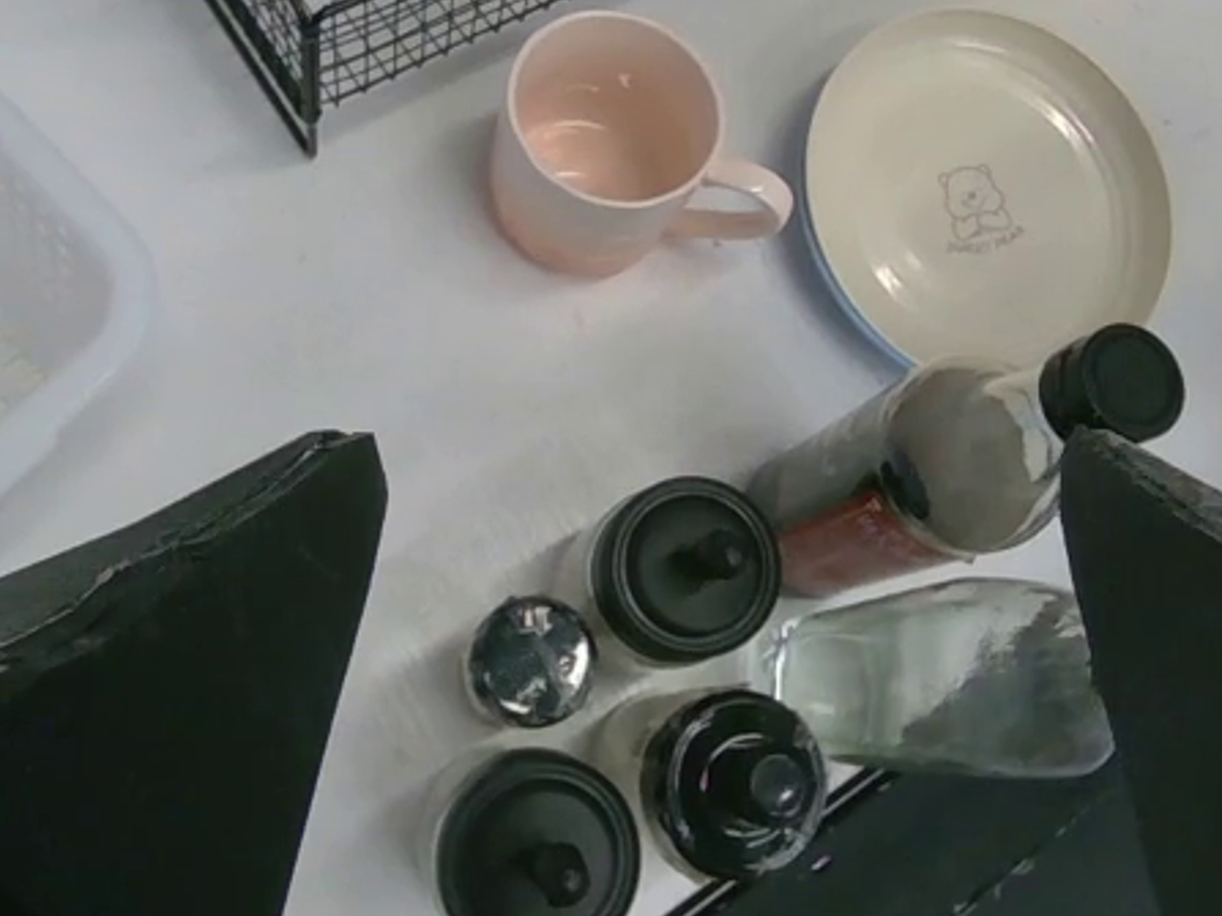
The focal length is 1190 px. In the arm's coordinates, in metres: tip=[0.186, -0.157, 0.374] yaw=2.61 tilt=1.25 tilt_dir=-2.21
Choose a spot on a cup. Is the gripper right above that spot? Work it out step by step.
Cup: at (611, 129)
Going straight down, the gripper lands at: (488, 638)
Offset right in the picture ≈ 0.050 m
Offset up in the picture ≈ 0.240 m
Picture right, in the arm's axes = (cos(yaw), sin(yaw)) = (cos(2.61), sin(2.61)) = (-0.862, 0.507)
Picture up, in the arm's axes = (-sin(yaw), cos(yaw)) = (-0.507, -0.862)
Move = offset right * picture right + offset up * picture up = 0.050 * (-0.862, 0.507) + 0.240 * (-0.507, -0.862) = (-0.165, -0.182) m
Target = tip + move = (0.186, -0.157) + (-0.165, -0.182) = (0.021, -0.339) m
Length of the move = sqrt((-0.165)^2 + (-0.182)^2) = 0.246 m
Lined up (within 0.02 m)? 0.246 >= 0.02, so no
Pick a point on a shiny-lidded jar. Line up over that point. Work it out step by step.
Shiny-lidded jar: at (673, 567)
Going straight down, the gripper lands at: (488, 638)
Offset right in the picture ≈ 0.059 m
Offset up in the picture ≈ 0.024 m
Picture right, in the arm's axes = (cos(yaw), sin(yaw)) = (cos(2.61), sin(2.61)) = (-0.862, 0.507)
Picture up, in the arm's axes = (-sin(yaw), cos(yaw)) = (-0.507, -0.862)
Move = offset right * picture right + offset up * picture up = 0.059 * (-0.862, 0.507) + 0.024 * (-0.507, -0.862) = (-0.063, 0.009) m
Target = tip + move = (0.186, -0.157) + (-0.063, 0.009) = (0.123, -0.148) m
Length of the move = sqrt((-0.063)^2 + 0.009^2) = 0.064 m
Lined up to begin with (within 0.02 m)? 0.064 >= 0.02, so no
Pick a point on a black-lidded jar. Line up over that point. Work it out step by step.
Black-lidded jar: at (706, 753)
Going straight down, the gripper lands at: (488, 638)
Offset right in the picture ≈ 0.071 m
Offset up in the picture ≈ -0.034 m
Picture right, in the arm's axes = (cos(yaw), sin(yaw)) = (cos(2.61), sin(2.61)) = (-0.862, 0.507)
Picture up, in the arm's axes = (-sin(yaw), cos(yaw)) = (-0.507, -0.862)
Move = offset right * picture right + offset up * picture up = 0.071 * (-0.862, 0.507) + (-0.034) * (-0.507, -0.862) = (-0.044, 0.065) m
Target = tip + move = (0.186, -0.157) + (-0.044, 0.065) = (0.142, -0.092) m
Length of the move = sqrt((-0.044)^2 + 0.065^2) = 0.078 m
Lined up to begin with (within 0.02 m)? 0.078 >= 0.02, so no
